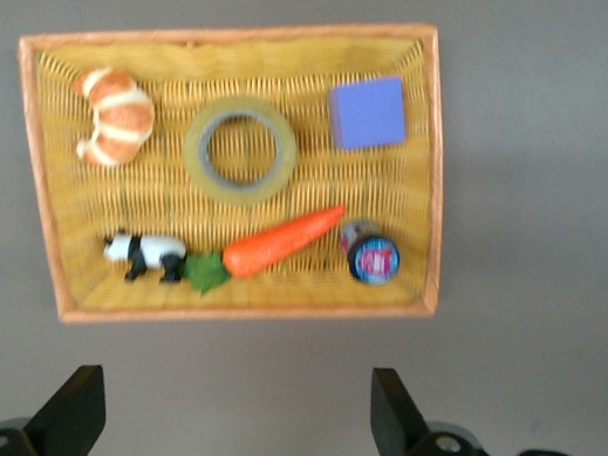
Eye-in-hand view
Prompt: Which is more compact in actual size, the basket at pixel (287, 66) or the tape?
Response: the tape

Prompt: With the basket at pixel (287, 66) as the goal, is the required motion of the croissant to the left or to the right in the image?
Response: right

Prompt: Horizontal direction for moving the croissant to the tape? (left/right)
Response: right

